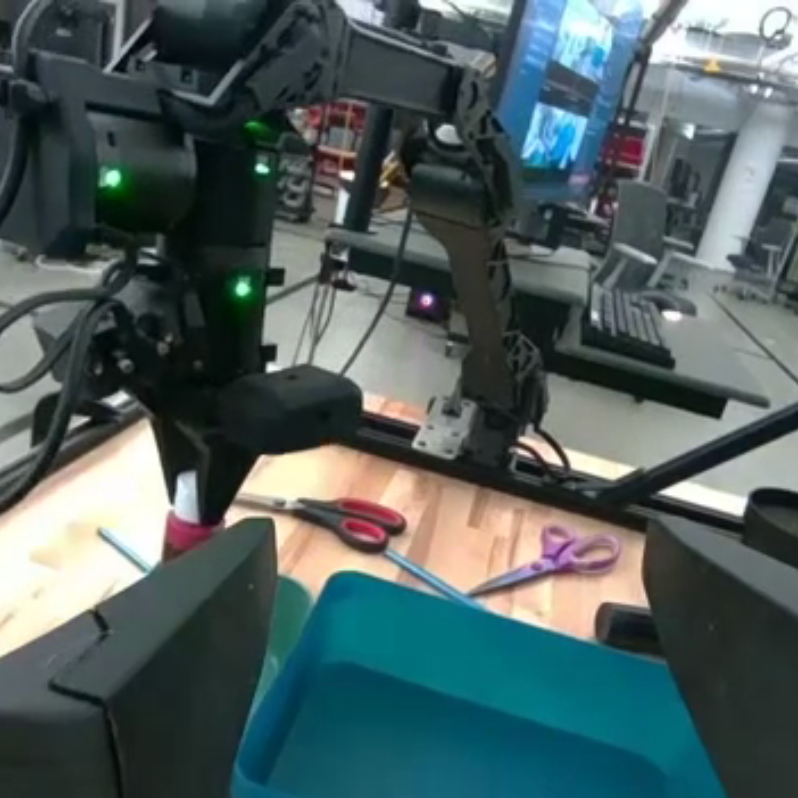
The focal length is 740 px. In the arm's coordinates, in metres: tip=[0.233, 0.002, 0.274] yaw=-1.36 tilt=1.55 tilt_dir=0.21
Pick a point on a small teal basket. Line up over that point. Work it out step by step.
Small teal basket: pixel (442, 712)
Spot straight below the gripper: below the picture
Gap right in the picture ≈ 0.079 m
Gap up in the picture ≈ 0.285 m
Picture right, in the arm's axes = (cos(yaw), sin(yaw)) = (cos(-1.36), sin(-1.36)) = (0.209, -0.978)
Picture up, in the arm's axes = (-sin(yaw), cos(yaw)) = (0.978, 0.209)
Move = gap right × picture right + gap up × picture up = 0.079 × (0.209, -0.978) + 0.285 × (0.978, 0.209) = (0.295, -0.018) m
Target = tip + move = (0.233, 0.002) + (0.295, -0.018) = (0.528, -0.016) m
Distance to move = √(0.295² + (-0.018)²) = 0.296 m
Lined up before the move (within 0.02 m)? 0.296 ≥ 0.02, so no
